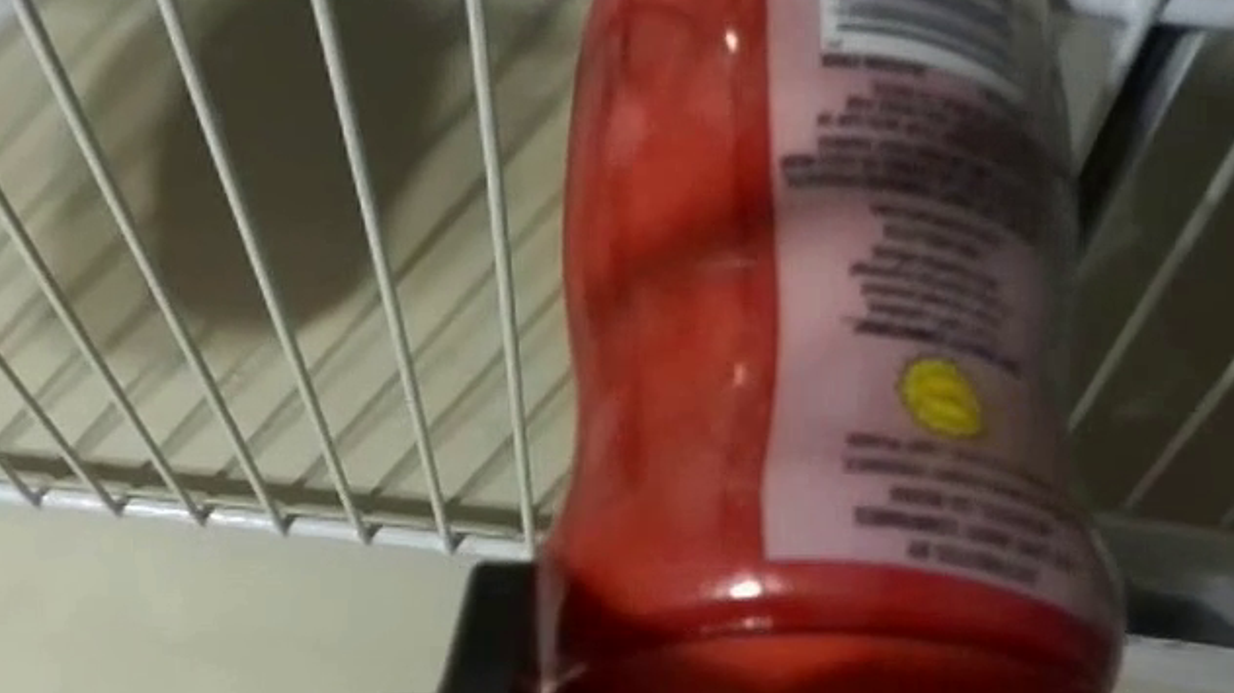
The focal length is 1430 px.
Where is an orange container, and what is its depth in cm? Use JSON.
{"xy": [828, 590], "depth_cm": 13.5}
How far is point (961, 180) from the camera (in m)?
0.162
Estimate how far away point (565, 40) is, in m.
0.229
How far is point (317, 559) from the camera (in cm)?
44.1
